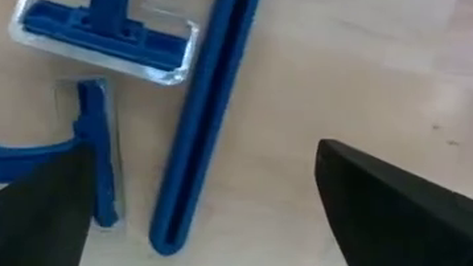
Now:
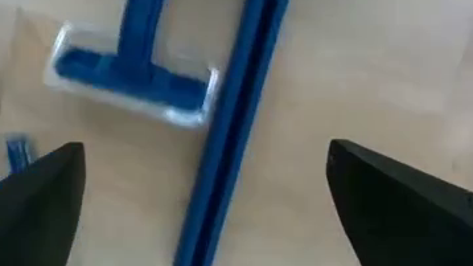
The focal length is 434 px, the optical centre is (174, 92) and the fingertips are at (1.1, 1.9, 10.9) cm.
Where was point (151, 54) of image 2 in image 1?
[126, 9]
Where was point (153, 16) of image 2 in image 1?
out of view
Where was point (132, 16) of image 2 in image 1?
out of view
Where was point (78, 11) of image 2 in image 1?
out of view
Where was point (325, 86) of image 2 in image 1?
[309, 44]
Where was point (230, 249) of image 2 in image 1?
[207, 214]
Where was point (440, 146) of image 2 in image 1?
[426, 108]
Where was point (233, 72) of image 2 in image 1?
[214, 29]
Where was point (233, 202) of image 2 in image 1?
[211, 167]
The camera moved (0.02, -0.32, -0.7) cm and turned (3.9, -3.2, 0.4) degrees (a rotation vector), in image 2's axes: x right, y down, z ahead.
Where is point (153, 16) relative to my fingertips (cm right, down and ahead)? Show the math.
In image 1: out of view, so can't triangulate
Estimated depth ≈ 10.8 cm
Right of the camera = (x - centre x) * depth / focal length = (153 - 174) * 10.8 / 434 = -0.5 cm
Down from the camera = (y - centre y) * depth / focal length = (16 - 92) * 10.8 / 434 = -1.9 cm
From the fingertips = (right, down, depth) - fingertips = (-0.5, -1.9, 10.8) - (1.1, 1.9, 10.9) = (-1.6, -3.8, -0.1) cm
If I closed now, would that point be between the fingertips? no
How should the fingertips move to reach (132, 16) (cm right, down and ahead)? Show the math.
In image 1: out of view, so can't triangulate
Estimated depth ≈ 10.8 cm
Right of the camera = (x - centre x) * depth / focal length = (132 - 174) * 10.8 / 434 = -1.0 cm
Down from the camera = (y - centre y) * depth / focal length = (16 - 92) * 10.8 / 434 = -1.9 cm
From the fingertips = (right, down, depth) - fingertips = (-1.0, -1.9, 10.8) - (1.1, 1.9, 10.9) = (-2.1, -3.8, -0.1) cm
If I closed now, would that point be between the fingertips? no
